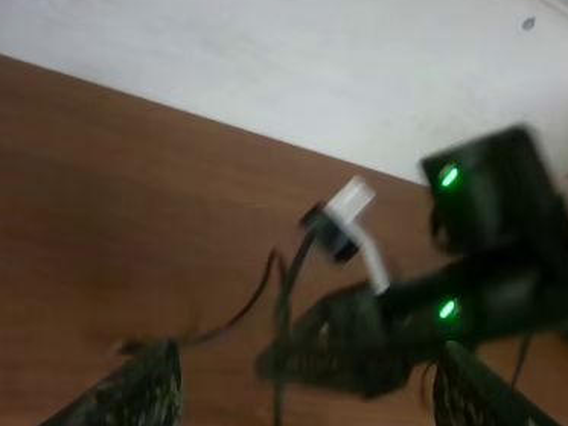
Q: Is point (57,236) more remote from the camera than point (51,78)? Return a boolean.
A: False
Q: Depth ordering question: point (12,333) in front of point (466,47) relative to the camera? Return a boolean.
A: True
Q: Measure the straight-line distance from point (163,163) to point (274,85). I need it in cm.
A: 19.2
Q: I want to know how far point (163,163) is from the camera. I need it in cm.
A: 64.7
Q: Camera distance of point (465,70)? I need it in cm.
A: 70.3
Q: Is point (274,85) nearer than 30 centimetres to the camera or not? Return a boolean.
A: False
